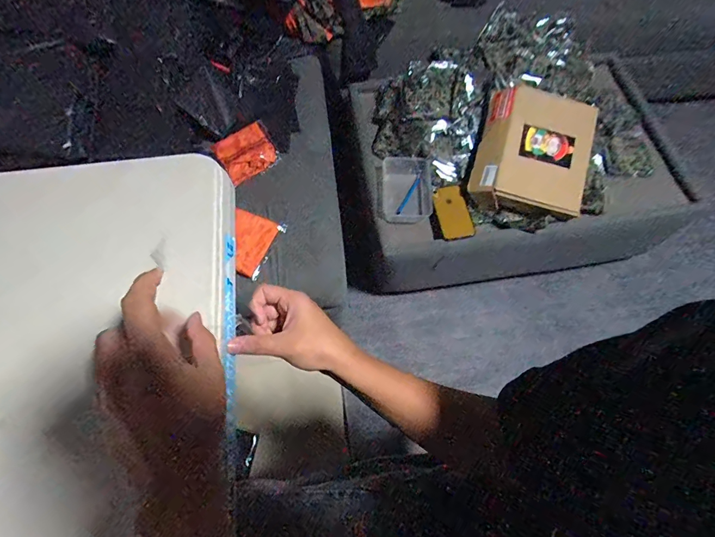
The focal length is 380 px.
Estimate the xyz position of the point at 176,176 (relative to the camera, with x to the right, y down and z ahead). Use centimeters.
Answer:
(-21.6, -10.9, 45.4)

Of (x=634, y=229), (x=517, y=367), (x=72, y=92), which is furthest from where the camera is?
(x=517, y=367)

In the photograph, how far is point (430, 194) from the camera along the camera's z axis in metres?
0.949

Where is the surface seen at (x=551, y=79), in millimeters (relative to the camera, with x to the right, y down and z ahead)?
(513, -500, 1008)

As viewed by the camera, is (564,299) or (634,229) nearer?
(634,229)

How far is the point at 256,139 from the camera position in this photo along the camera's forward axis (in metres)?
0.870

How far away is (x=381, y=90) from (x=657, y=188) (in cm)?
75.3

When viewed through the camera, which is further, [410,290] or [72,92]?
[410,290]

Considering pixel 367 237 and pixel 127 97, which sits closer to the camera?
pixel 127 97

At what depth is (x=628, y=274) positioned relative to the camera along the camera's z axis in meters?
1.072

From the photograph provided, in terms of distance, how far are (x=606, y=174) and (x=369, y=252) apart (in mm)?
633

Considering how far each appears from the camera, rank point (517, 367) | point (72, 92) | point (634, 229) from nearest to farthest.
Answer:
1. point (72, 92)
2. point (634, 229)
3. point (517, 367)

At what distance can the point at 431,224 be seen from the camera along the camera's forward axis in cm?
91.7

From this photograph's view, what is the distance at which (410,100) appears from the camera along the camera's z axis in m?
0.980

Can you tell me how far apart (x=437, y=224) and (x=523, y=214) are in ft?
0.638

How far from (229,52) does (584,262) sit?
105.2 cm

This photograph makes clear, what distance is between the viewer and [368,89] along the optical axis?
1.025 m

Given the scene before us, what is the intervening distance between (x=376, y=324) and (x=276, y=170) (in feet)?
1.697

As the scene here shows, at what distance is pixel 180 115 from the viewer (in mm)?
813

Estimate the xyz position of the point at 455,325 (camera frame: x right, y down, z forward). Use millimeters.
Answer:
(287, 167, 1119)

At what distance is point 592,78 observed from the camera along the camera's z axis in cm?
103.4

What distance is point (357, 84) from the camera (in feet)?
3.400

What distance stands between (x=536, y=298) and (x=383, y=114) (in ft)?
2.241
